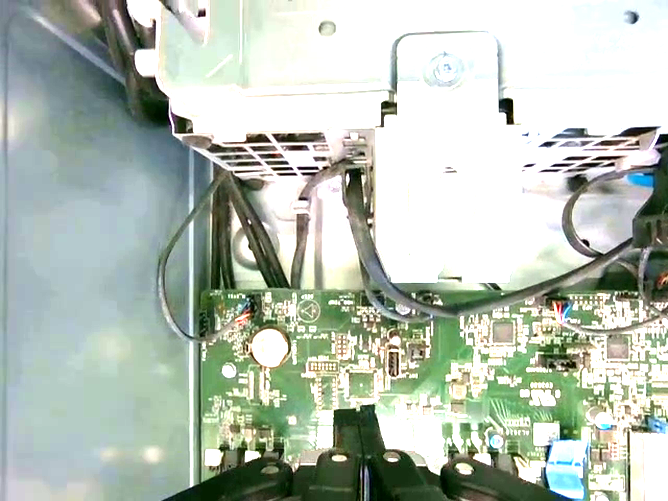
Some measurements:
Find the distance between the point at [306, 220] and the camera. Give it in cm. 23.8
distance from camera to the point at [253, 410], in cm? 22.5
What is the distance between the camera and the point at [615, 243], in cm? 22.6
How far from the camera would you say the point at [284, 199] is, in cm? 24.2
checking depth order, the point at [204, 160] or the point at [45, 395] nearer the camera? point at [45, 395]
